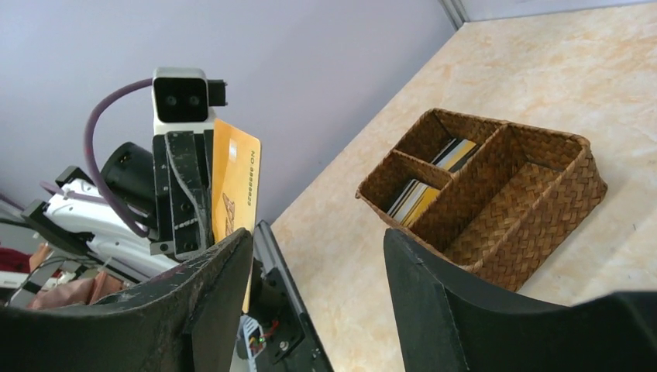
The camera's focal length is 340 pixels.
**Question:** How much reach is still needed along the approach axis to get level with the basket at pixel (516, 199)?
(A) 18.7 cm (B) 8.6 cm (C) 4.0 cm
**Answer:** (A)

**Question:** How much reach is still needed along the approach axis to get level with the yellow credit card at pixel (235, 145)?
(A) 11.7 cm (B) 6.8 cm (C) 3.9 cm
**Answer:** (C)

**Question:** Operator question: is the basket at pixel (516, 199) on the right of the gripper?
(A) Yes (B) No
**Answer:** (A)

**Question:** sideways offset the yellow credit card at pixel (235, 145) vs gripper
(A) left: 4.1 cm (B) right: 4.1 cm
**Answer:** (A)

